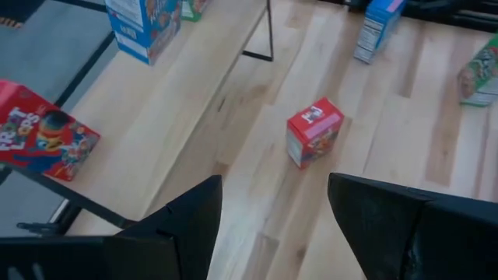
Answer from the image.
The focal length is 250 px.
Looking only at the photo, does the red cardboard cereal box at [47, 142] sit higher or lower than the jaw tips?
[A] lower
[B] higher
B
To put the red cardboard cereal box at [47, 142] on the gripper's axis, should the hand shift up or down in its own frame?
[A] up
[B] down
B
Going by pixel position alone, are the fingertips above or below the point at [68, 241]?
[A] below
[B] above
B
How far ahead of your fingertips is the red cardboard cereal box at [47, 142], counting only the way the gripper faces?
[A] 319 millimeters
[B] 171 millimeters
B
